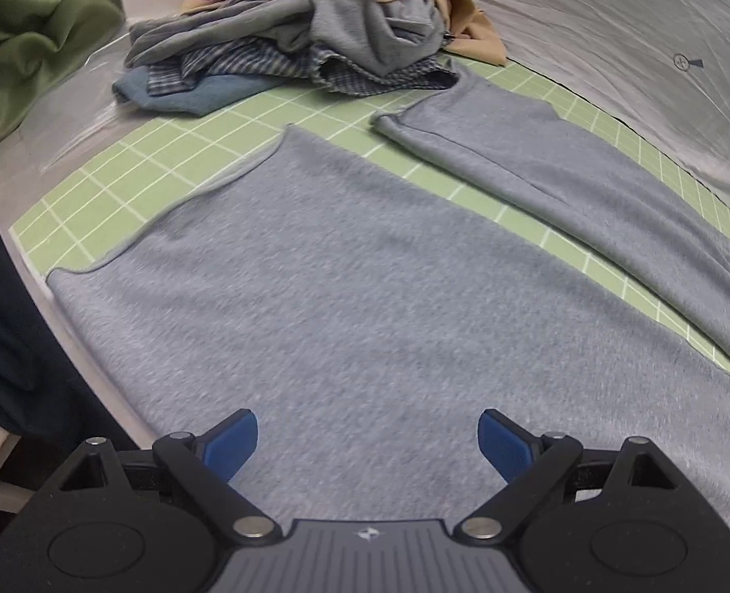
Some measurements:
The image puts the surface at (347, 209) at a depth of 26 cm.
In the depth comparison of the surface at (283, 362) and the surface at (51, 173), the closer one is the surface at (283, 362).
The distance between the camera and the surface at (283, 393) comes out to 18 cm.
The distance from the camera to the surface at (660, 216) is 31 cm.
Of the surface at (372, 27) and the surface at (378, 380), the one with the larger depth is the surface at (372, 27).
The distance of the surface at (347, 209) from the surface at (660, 216) is about 32 cm.
